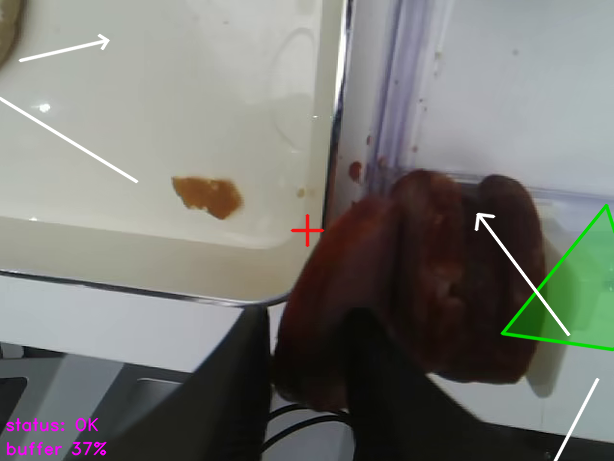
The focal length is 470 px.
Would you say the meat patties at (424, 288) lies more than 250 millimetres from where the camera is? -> No.
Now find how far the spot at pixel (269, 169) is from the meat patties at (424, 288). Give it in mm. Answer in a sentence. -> The direct distance between the meat patties at (424, 288) and the spot at pixel (269, 169) works out to 75 millimetres.
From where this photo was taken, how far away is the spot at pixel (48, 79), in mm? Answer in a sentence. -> The spot at pixel (48, 79) is at a depth of 163 millimetres.
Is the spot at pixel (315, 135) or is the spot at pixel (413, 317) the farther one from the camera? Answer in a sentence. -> As for the spot at pixel (315, 135) and the spot at pixel (413, 317), the farther away is the spot at pixel (315, 135).
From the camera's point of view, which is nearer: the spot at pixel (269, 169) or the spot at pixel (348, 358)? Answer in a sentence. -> Weighing the spot at pixel (269, 169) against the spot at pixel (348, 358) for camera distance, the nearer is the spot at pixel (348, 358).
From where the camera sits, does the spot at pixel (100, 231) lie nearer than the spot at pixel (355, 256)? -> No.
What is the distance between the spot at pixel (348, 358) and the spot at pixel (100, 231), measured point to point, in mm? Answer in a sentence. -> The segment joining the spot at pixel (348, 358) and the spot at pixel (100, 231) has a length of 123 millimetres.
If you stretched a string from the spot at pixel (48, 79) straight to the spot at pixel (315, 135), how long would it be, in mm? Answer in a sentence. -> The distance separating the spot at pixel (48, 79) and the spot at pixel (315, 135) is roughly 94 millimetres.
